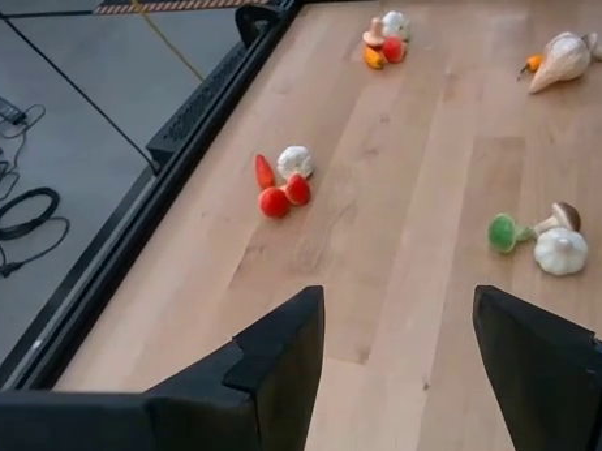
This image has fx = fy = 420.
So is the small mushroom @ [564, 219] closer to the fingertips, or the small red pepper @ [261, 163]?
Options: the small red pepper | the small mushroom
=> the small mushroom
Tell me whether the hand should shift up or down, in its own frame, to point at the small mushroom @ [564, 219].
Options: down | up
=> down
